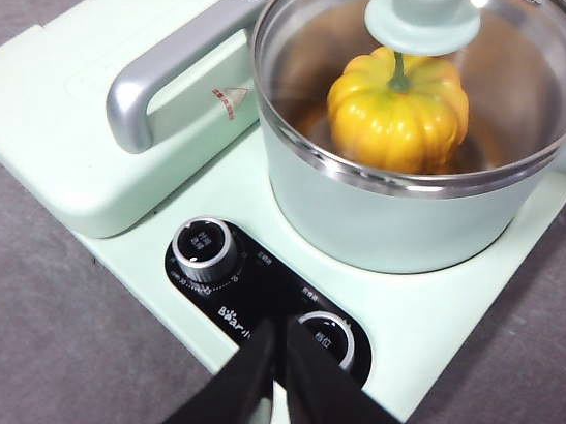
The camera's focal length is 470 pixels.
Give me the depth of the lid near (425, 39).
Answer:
8.3 inches.
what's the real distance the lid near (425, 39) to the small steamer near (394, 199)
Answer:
2.9 inches.
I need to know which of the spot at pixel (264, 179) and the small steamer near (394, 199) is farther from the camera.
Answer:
The spot at pixel (264, 179).
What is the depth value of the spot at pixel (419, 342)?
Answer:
9.4 inches.
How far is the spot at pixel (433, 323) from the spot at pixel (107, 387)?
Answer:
7.9 inches.
